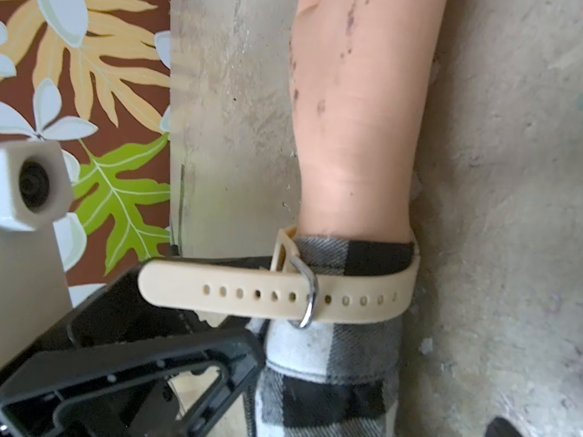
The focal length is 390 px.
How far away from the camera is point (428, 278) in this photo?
5.84 inches

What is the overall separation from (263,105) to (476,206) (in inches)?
8.05

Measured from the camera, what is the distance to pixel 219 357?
5.68 inches

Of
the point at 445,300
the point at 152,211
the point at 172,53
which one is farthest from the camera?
the point at 152,211

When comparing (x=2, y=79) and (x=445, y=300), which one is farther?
(x=2, y=79)

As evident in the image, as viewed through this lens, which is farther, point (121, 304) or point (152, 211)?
point (152, 211)

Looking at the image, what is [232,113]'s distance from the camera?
370mm

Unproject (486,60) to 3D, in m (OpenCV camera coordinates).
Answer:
(0.065, -0.049, 0.124)

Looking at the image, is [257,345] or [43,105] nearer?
[257,345]

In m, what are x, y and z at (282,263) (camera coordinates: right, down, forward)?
(-0.002, 0.015, 0.140)

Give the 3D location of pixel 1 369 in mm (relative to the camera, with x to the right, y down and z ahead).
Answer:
(-111, 55, 166)

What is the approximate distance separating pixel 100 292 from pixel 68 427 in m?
0.07

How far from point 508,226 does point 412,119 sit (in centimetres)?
4.4

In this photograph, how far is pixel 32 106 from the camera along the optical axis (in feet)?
2.08

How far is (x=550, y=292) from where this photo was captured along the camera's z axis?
0.10 m

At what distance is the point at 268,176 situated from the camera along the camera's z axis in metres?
0.29

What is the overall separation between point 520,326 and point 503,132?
0.06 meters

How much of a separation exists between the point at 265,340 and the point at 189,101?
17.41 inches

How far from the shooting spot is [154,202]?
2.330ft

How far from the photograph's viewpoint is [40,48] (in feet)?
2.09

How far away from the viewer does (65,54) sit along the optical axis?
0.65m

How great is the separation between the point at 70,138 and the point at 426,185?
64.9 cm

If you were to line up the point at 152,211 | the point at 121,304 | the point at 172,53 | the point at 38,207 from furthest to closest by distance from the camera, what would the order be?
the point at 152,211, the point at 172,53, the point at 121,304, the point at 38,207
